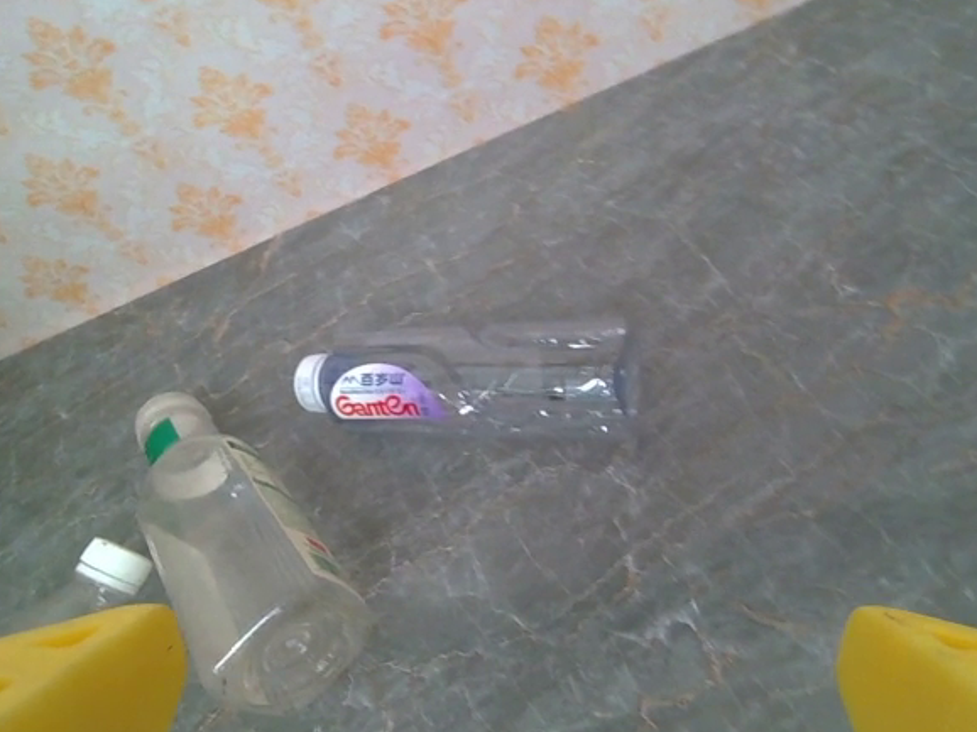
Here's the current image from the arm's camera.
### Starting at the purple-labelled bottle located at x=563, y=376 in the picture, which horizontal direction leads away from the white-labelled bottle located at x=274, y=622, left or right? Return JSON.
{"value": "right"}

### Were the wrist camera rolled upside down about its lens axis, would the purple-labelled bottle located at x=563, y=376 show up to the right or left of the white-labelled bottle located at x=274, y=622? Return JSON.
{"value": "left"}

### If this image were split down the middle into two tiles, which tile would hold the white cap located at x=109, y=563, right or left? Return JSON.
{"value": "left"}

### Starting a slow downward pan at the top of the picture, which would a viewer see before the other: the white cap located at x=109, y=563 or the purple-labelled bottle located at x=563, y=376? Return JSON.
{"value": "the purple-labelled bottle"}

